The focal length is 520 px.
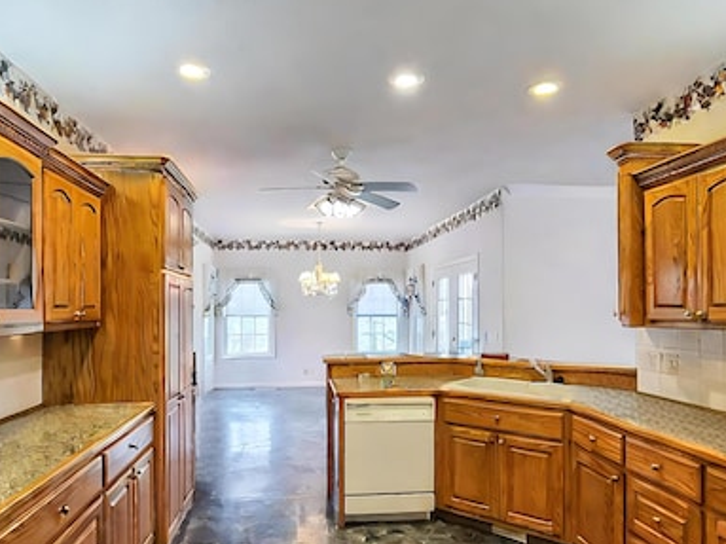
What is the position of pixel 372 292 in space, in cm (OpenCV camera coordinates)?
(16, 42, 970)

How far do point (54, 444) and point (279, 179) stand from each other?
3.35m

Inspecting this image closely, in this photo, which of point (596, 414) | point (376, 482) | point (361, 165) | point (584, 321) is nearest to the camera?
point (596, 414)

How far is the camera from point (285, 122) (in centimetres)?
349

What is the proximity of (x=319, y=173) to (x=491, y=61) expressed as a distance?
86.8 inches

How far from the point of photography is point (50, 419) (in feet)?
8.17

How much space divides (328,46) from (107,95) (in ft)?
4.63

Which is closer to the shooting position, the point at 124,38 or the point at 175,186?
the point at 124,38

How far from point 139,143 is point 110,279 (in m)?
1.44

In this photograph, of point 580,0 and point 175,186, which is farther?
point 175,186

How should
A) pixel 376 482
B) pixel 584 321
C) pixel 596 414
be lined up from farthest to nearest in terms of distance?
1. pixel 584 321
2. pixel 376 482
3. pixel 596 414

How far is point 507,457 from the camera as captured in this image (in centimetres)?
317

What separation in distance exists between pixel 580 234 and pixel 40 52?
484 cm

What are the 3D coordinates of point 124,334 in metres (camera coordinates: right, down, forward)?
(-1.34, 0.36, 2.87)

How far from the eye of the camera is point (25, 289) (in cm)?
211

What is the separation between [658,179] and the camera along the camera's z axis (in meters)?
2.86

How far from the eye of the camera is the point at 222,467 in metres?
4.61

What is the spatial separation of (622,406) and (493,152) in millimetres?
2239

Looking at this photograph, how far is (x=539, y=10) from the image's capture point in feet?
7.52

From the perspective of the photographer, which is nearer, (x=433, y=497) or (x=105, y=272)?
(x=105, y=272)

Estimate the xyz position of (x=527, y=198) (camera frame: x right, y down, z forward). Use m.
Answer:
(1.66, -0.73, 5.42)

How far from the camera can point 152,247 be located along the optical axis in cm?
292

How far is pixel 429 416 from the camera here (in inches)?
135
